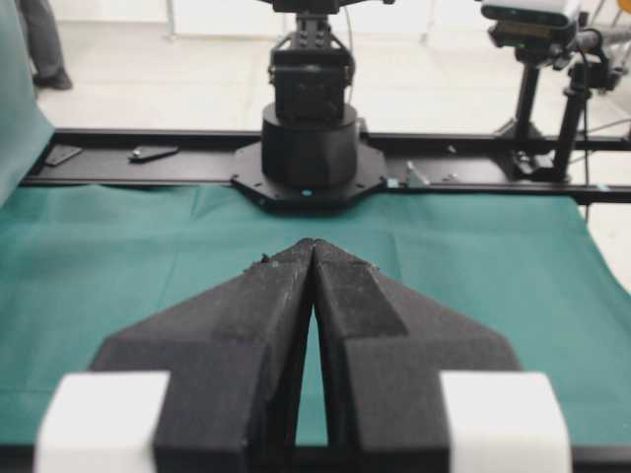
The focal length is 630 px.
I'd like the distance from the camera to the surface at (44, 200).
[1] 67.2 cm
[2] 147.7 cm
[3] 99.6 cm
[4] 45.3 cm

[1] 67.2 cm

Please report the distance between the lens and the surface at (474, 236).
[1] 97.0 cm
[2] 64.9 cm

[2] 64.9 cm

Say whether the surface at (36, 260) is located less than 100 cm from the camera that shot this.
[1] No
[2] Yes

[2] Yes

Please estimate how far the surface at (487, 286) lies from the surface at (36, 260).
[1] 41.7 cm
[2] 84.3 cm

[1] 41.7 cm

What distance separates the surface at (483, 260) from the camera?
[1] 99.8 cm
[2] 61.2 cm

[2] 61.2 cm

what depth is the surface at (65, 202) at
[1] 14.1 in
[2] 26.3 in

[2] 26.3 in

